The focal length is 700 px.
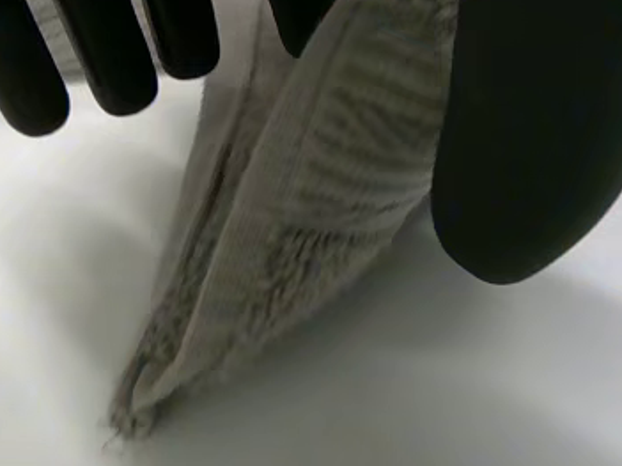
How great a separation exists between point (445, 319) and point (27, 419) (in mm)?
166

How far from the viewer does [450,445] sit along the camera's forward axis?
0.24 metres

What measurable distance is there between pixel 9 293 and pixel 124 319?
6.2cm

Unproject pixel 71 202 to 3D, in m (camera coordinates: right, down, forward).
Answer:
(-0.117, -0.015, 0.333)

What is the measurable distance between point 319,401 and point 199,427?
0.148ft

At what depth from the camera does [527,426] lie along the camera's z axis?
0.24 m

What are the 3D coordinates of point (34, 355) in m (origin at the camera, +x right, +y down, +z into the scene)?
(-0.116, 0.051, 0.288)

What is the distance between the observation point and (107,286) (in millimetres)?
303

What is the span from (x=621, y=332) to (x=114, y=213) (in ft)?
0.71

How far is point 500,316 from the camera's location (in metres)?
0.26

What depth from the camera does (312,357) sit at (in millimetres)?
265

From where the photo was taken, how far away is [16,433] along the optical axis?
269 mm

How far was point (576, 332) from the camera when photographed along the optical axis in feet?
0.83

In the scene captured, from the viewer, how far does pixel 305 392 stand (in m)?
0.26

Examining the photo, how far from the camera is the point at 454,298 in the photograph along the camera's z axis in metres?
0.27

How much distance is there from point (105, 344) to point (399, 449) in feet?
0.41

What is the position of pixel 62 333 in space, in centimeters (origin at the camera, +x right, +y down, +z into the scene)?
(-10.5, 4.3, 29.2)

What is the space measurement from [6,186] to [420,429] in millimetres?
238
